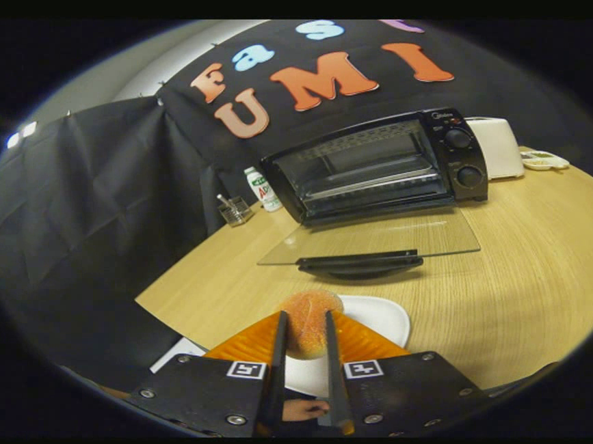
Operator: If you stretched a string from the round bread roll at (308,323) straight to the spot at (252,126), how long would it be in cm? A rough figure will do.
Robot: roughly 93cm
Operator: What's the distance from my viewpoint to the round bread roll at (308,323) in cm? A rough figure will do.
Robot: roughly 12cm
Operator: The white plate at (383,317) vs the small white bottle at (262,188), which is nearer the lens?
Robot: the white plate
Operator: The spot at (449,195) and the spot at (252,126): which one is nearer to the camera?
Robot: the spot at (449,195)
